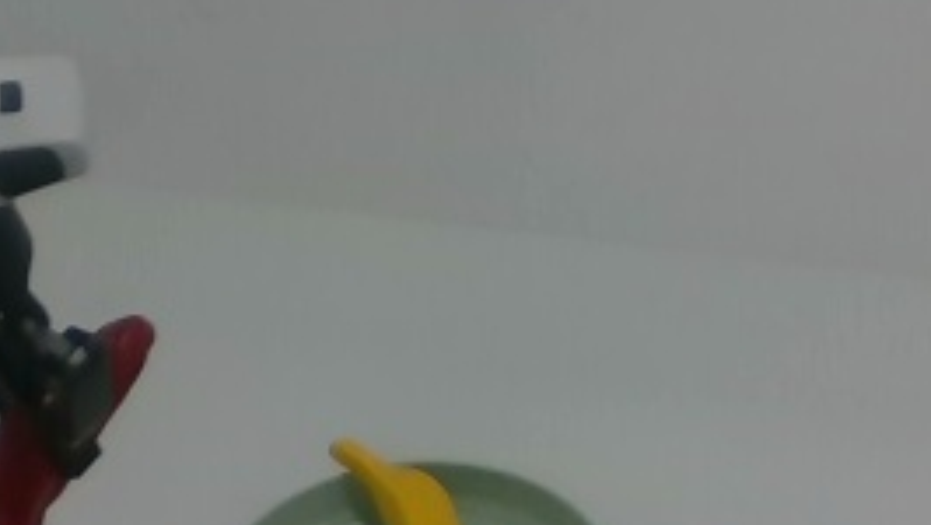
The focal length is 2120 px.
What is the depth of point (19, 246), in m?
0.944
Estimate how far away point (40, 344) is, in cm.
95.2
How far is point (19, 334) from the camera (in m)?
0.950
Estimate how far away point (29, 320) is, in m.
0.957
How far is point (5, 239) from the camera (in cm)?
93.3
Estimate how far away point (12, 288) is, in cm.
94.2
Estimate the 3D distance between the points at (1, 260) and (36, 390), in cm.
8.1
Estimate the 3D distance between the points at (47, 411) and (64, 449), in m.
0.032
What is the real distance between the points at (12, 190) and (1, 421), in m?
0.183
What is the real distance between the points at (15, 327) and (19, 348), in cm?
1.1
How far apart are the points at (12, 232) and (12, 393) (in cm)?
8.5
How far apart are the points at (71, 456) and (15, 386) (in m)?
0.060
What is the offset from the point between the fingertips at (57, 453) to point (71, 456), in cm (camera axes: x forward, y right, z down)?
-2.9, 0.8, 0.0
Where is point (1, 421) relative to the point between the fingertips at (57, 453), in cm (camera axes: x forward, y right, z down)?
-0.8, -2.7, -1.6
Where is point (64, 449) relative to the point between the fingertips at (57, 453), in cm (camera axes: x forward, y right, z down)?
-3.4, 0.5, -0.4
